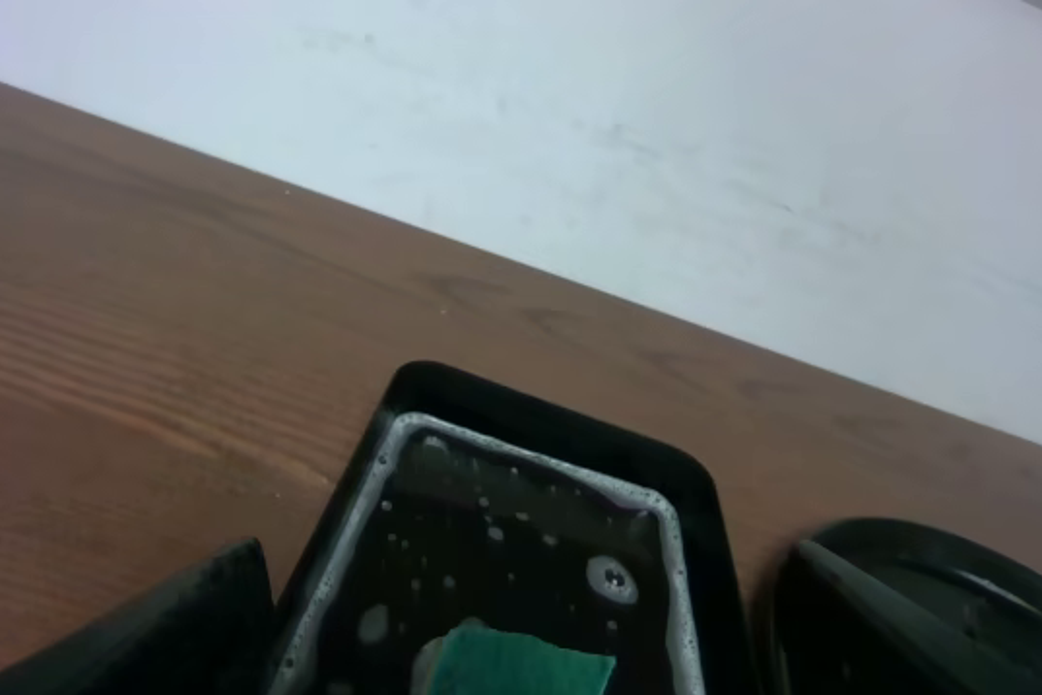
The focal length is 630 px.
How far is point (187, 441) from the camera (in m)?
0.296
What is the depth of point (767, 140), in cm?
53.3
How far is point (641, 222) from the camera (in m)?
0.571
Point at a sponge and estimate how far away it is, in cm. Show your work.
Position in the image: (495, 662)
Edge pixels: (435, 661), (614, 661)
Apparent size = 614 - 435 = 179 px
Actual size ≈ 6.9 cm
Depth = focal length × actual size / apparent size = 630 × 6.9 / 179 = 24.3 cm
